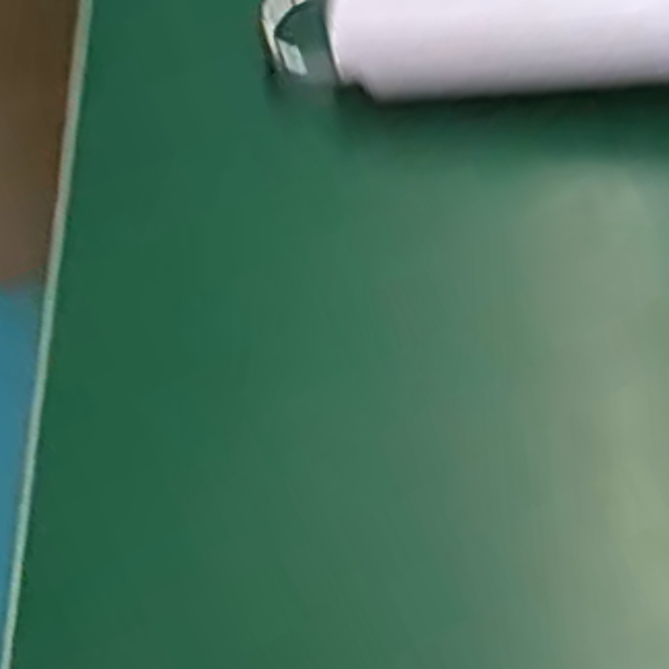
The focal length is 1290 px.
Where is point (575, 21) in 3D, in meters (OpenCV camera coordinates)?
(0.061, -0.079, 0.320)

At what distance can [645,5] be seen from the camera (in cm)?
31.3

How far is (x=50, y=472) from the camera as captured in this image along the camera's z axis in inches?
18.13

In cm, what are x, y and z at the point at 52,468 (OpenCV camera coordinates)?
(-9.7, 4.6, 46.1)

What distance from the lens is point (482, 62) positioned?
331 millimetres

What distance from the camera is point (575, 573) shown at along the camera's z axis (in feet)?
1.267

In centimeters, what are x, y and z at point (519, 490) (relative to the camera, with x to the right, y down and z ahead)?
(5.9, 4.9, 40.4)

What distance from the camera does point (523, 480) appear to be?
401 millimetres

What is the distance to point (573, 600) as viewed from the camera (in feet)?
1.258

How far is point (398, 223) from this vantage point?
42.1 centimetres

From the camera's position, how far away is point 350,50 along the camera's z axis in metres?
0.336

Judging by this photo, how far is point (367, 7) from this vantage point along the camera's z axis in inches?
13.23
